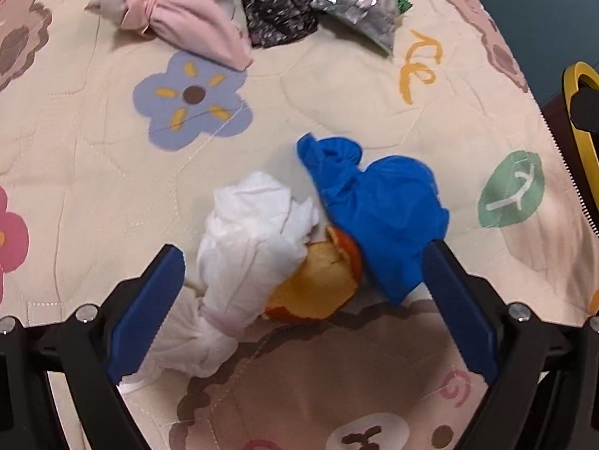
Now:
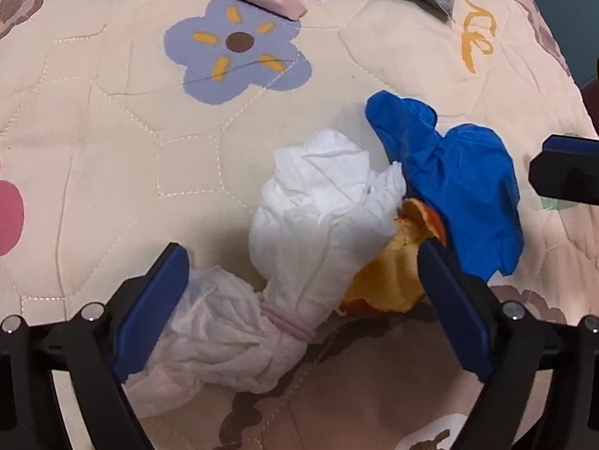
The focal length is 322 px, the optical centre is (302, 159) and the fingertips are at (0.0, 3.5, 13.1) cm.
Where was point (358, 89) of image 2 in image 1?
[292, 131]
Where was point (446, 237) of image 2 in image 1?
[359, 258]
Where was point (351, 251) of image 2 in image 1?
[271, 268]
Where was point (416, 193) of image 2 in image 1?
[330, 221]
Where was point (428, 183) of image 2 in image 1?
[341, 212]
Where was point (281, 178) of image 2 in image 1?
[219, 211]
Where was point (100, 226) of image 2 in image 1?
[86, 248]
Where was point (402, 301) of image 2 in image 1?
[322, 310]
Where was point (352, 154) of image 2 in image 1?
[275, 190]
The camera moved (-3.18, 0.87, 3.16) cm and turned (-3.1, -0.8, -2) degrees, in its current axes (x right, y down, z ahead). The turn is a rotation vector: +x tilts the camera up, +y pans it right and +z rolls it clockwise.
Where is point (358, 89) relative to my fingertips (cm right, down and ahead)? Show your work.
Match in image 1: (292, 131)
Lens distortion: small
Corrected for the turn = (292, 131) rotated by (3.1, 0.8, 2) degrees = (298, 113)
Disparity in x = 298 - 358 = -60 px
Pixels from centre = 298 - 302 = -4 px
Depth = (focal length × move right - pixels from centre × move ahead) / disparity = (322 × (-3.18) - (-4) × 3.16) / (-60) = (-1023.96 - (-12.64)) / (-60) = -1011.32 / (-60) = 16.9 cm
Right of the camera = (x - centre x) × depth / focal length = (358 - 302) × 16.9 / 322 = 2.9 cm
Down from the camera = (y - centre y) × depth / focal length = (89 - 159) × 16.9 / 322 = -3.7 cm
From the fingertips = (right, down, depth) - fingertips = (2.9, -3.7, 16.9) - (0.0, 3.5, 13.1) = (2.9, -7.2, 3.8) cm
Would the fingertips close on that exact spot? no
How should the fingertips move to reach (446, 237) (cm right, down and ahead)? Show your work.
Match in image 1: (359, 258)
Lens distortion: too large to triangulate
Depth by eye ≈ 12.6 cm
Right of the camera ≈ 6.2 cm
Down from the camera ≈ 3.4 cm
From the fingertips = (right, down, depth) - fingertips = (6.2, 3.4, 12.6) - (0.0, 3.5, 13.1) = (6.2, -0.1, -0.5) cm
Would the fingertips close on that exact spot? no
